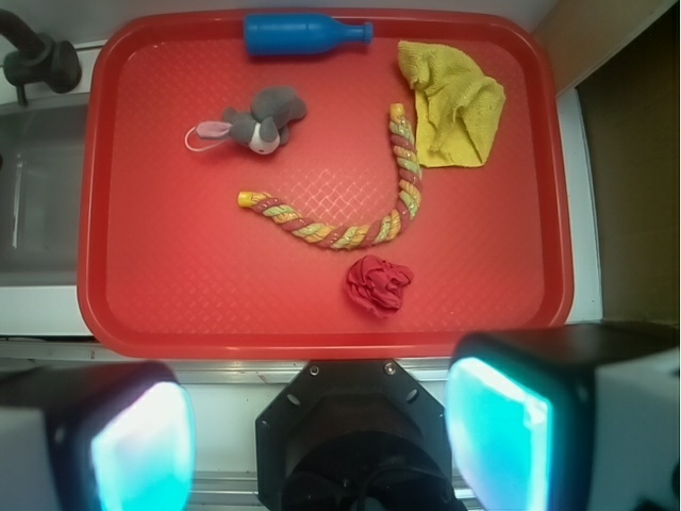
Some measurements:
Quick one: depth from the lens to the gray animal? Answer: Approx. 27.5 cm.
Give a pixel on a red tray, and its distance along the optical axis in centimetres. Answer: (161, 289), 28.7 cm
